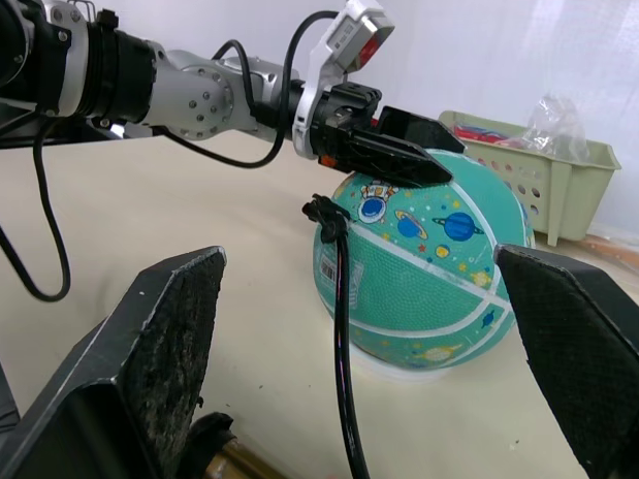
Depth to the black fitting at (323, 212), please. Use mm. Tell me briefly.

Roughly 279 millimetres from the viewpoint.

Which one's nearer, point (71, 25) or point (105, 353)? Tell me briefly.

Point (105, 353).

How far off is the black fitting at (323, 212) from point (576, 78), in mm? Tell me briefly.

Somewhere around 684 millimetres.

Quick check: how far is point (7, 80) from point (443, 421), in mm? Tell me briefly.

About 340 millimetres, straight-line.

